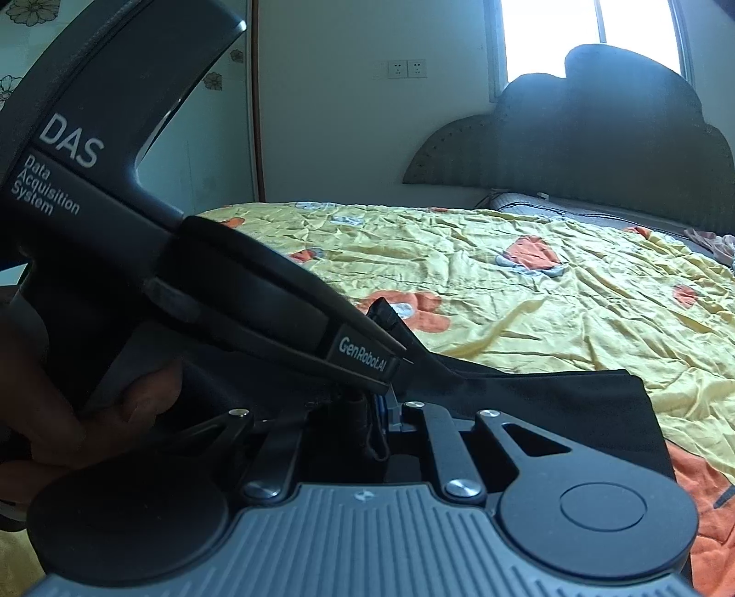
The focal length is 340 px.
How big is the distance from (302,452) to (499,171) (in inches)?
58.64

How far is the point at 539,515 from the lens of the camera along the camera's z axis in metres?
0.046

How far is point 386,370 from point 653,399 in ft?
0.714

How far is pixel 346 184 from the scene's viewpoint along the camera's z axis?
5.312 feet

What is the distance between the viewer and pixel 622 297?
0.332 metres

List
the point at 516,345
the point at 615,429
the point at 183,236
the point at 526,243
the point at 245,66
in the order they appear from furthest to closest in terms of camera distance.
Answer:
the point at 245,66, the point at 526,243, the point at 516,345, the point at 615,429, the point at 183,236

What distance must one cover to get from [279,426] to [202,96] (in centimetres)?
173.6

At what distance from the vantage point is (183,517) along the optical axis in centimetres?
4.5

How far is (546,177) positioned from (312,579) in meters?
1.526

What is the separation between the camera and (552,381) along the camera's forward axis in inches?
7.46

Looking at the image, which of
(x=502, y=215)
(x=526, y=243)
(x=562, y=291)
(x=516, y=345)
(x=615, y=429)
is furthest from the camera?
(x=502, y=215)

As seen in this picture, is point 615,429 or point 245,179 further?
point 245,179

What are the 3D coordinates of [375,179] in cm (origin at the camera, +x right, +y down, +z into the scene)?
(4.8, -60.8, 155.1)

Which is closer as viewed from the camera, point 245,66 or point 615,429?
point 615,429

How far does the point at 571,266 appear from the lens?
1.370 feet

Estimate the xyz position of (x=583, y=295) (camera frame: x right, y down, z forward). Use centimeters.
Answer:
(25.0, -1.4, 33.7)

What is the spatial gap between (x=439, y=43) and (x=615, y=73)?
0.792 m

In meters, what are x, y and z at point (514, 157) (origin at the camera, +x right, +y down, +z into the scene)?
(0.626, -0.632, 1.248)

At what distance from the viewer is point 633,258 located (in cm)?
44.7

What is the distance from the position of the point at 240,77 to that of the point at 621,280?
1883 millimetres

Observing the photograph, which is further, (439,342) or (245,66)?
(245,66)

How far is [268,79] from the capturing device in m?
1.499

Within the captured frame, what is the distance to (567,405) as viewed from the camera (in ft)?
0.575
